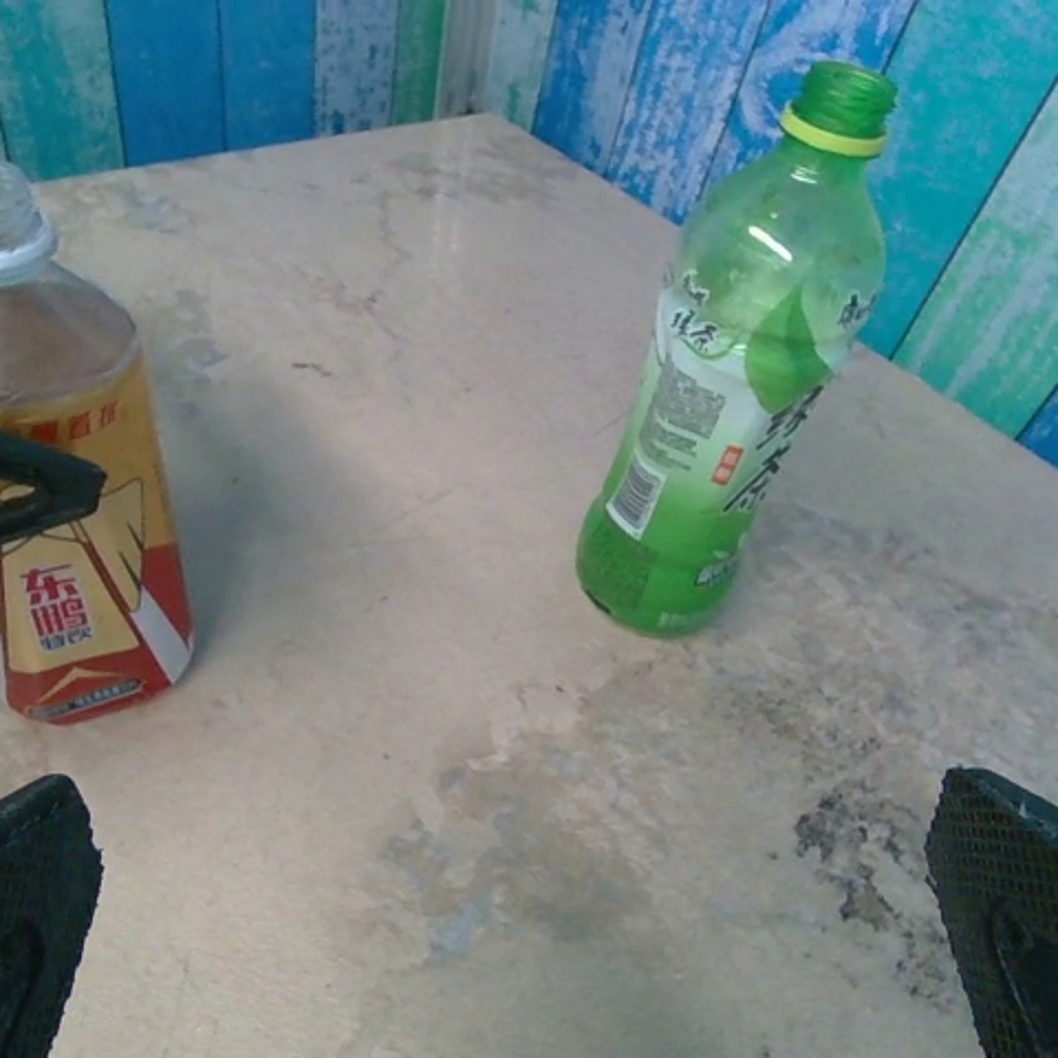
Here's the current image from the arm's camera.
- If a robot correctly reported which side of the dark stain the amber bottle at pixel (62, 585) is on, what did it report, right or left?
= left
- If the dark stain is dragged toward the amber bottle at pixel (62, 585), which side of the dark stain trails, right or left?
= right
